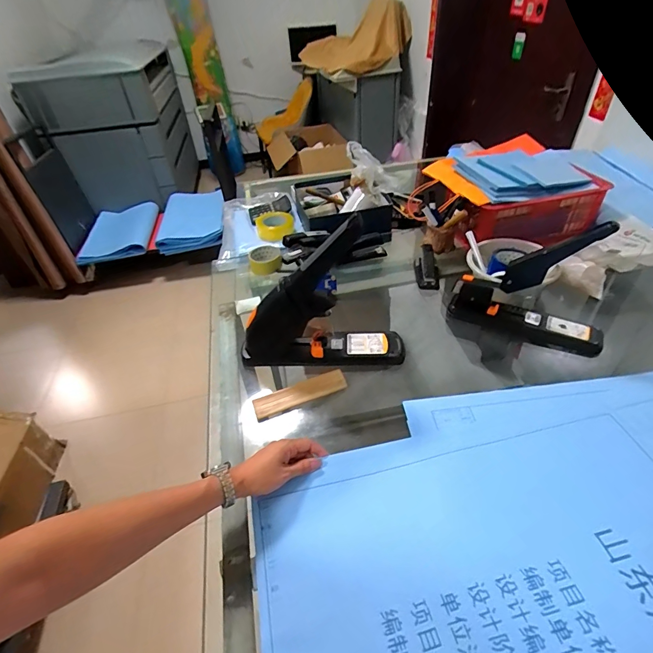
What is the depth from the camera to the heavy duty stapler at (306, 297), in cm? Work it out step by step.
Opposite edges: (241, 347), (404, 347)
Actual size parallel to the image plane ≈ 29.8 cm
Apparent size = 404 − 241 = 163 px
Focal length ≈ 390 px
Distance = focal length × actual size ÷ apparent size = 390 × 29.8 ÷ 163 = 71.3 cm
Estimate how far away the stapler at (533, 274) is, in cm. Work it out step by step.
Opposite edges: (447, 314), (619, 225)
Actual size parallel to the image plane ≈ 38.4 cm
Apparent size = √((619 − 447)² + (314 − 225)²) = 194 px
Distance = focal length × actual size ÷ apparent size = 390 × 38.4 ÷ 194 = 77.2 cm
